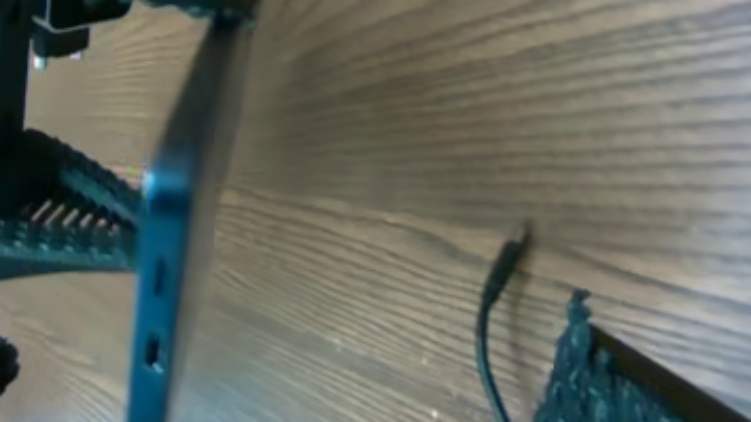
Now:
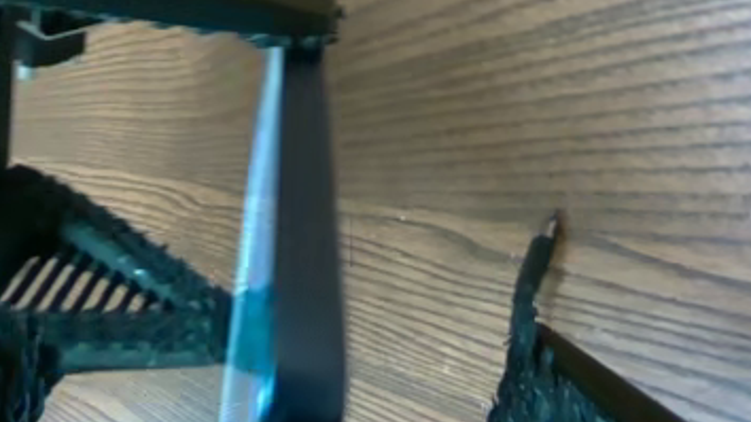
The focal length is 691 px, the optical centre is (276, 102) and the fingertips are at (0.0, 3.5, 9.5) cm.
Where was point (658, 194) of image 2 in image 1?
[615, 207]
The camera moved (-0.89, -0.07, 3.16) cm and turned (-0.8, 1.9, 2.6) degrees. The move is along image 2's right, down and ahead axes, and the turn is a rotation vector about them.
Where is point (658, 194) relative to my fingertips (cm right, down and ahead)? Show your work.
In image 1: (615, 207)
Lens distortion: small
With the camera's turn undone = (615, 207) rotated by (0.8, -1.9, -2.6) degrees = (591, 181)
Disparity in x = 591 - 658 = -67 px
Pixels from centre = 591 - 276 = 315 px
Depth = (focal length × move right - pixels from centre × move ahead) / disparity = (691 × (-0.89) - 315 × 3.16) / (-67) = (-614.99 - 995.4) / (-67) = -1610.39 / (-67) = 24.0 cm
Right of the camera = (x - centre x) × depth / focal length = (658 - 276) × 24.0 / 691 = 13.3 cm
Down from the camera = (y - centre y) × depth / focal length = (194 - 102) × 24.0 / 691 = 3.2 cm
Offset = (right, down, depth) - fingertips = (13.3, 3.2, 24.0) - (0.0, 3.5, 9.5) = (13.3, -0.3, 14.5) cm
If I closed now, would that point be between the fingertips? no
